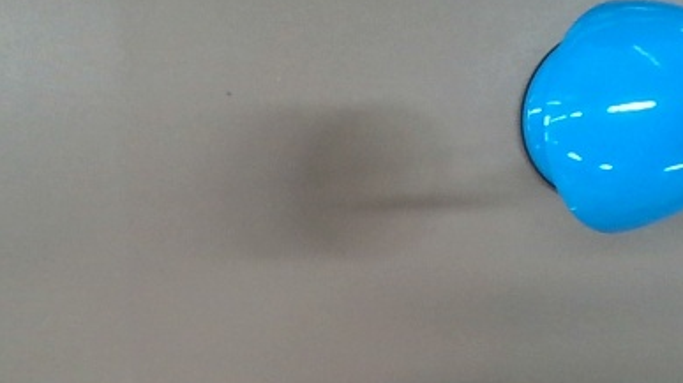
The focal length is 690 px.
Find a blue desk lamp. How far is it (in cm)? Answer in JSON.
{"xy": [648, 110], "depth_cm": 30.1}
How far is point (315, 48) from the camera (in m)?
0.543
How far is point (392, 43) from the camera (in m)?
0.543
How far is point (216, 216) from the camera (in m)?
0.569
